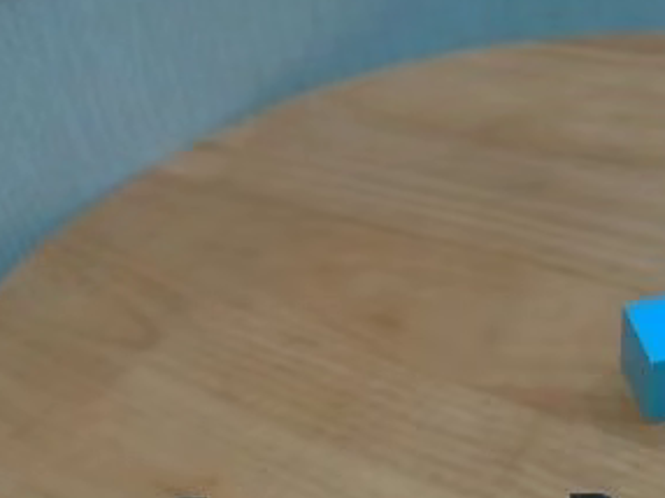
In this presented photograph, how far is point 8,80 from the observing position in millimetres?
449

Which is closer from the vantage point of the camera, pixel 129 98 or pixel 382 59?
pixel 129 98

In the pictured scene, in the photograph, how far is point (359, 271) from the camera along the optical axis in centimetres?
41.4

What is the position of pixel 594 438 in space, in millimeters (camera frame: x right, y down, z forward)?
(92, 66, 317)

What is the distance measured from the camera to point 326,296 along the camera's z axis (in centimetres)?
40.5

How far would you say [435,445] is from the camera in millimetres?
328

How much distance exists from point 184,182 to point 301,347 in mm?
158

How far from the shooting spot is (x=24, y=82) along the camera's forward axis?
0.455m

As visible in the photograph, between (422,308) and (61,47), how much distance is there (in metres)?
0.229

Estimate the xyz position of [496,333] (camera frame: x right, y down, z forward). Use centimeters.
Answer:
(6.6, 3.4, 36.7)

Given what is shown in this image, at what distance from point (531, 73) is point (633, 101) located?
0.066m

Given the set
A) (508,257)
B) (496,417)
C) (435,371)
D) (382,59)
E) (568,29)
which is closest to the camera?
(496,417)

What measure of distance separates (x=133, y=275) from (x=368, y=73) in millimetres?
246

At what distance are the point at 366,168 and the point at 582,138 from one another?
11.2 cm

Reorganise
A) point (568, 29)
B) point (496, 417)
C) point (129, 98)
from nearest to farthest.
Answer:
1. point (496, 417)
2. point (129, 98)
3. point (568, 29)

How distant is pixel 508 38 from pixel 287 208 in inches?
12.32

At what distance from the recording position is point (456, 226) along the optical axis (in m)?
0.427

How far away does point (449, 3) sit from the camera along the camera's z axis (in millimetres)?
639

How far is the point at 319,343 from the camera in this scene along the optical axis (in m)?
0.382

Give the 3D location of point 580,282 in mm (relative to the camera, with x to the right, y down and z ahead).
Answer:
(104, 14, 383)

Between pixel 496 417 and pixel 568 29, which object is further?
pixel 568 29

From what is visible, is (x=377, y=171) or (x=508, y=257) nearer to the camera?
(x=508, y=257)

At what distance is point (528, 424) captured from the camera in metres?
0.328
